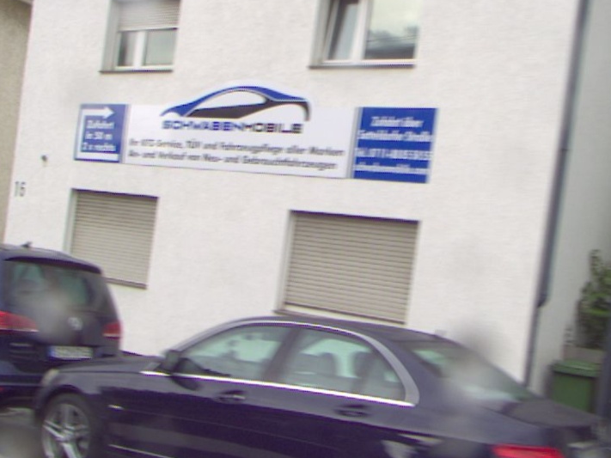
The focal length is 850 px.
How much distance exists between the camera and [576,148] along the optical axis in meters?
9.97

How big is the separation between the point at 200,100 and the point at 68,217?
3166 mm

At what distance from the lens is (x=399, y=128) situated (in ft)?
34.8

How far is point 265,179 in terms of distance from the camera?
11.7 m

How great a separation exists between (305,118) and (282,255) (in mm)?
1794

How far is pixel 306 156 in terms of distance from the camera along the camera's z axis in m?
11.3

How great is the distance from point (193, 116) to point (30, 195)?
376 cm

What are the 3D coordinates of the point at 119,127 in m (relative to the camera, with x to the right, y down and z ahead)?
(-2.87, -1.50, 13.40)

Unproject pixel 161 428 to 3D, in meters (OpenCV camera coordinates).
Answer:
(-1.01, 1.35, 5.86)

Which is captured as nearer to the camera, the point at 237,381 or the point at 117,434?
the point at 237,381

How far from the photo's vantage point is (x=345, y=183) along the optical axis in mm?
10983

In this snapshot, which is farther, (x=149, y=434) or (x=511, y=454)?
(x=149, y=434)

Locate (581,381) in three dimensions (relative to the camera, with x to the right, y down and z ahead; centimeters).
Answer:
(319, 170, 966)

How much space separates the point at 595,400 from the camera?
31.5 ft

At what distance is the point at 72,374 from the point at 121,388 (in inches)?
23.0

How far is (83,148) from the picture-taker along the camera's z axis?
13828 millimetres

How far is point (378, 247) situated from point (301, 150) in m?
1.72

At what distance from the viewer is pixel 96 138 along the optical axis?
13.7m

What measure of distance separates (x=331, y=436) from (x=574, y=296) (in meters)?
6.38

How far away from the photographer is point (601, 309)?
11.4m

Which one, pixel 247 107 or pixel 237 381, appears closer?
pixel 237 381

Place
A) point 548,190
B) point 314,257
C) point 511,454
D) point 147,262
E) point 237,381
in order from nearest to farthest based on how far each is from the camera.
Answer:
point 511,454, point 237,381, point 548,190, point 314,257, point 147,262

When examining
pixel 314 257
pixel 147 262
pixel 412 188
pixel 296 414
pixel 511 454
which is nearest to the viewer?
pixel 511 454
